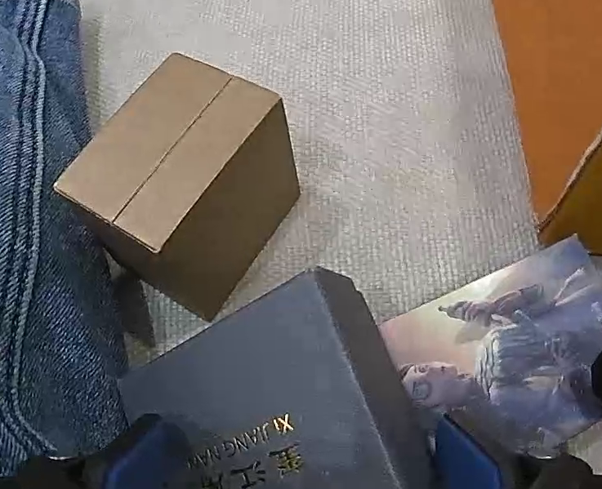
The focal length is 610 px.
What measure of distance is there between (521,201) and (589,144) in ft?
0.207

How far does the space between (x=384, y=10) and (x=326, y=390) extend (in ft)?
0.660

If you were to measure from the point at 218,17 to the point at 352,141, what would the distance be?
0.101m

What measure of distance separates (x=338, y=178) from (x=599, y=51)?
10.8cm

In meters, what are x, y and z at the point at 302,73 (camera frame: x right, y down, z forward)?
(0.001, -0.073, 0.256)

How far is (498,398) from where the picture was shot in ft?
0.546

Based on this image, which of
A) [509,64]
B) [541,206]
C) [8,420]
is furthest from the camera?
[509,64]

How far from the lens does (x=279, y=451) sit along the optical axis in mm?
137

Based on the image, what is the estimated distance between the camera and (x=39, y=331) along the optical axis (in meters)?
0.165

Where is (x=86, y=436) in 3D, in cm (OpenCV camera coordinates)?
(-6.3, 5.5, 16.5)

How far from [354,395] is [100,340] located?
0.301ft

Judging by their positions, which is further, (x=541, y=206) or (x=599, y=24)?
(x=541, y=206)

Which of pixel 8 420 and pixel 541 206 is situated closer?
pixel 8 420

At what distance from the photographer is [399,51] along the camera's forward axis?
0.848 ft

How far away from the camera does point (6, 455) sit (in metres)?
0.134

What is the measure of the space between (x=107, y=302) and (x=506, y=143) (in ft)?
0.528

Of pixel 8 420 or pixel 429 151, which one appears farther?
pixel 429 151

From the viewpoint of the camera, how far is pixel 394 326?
179 millimetres

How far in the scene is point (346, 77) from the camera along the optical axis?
252 millimetres

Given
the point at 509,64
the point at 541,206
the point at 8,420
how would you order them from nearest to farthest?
the point at 8,420 → the point at 541,206 → the point at 509,64

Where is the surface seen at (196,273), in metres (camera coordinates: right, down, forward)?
(-0.031, 0.009, 0.183)

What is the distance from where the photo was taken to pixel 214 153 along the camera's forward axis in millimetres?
167

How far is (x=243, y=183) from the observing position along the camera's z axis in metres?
0.181
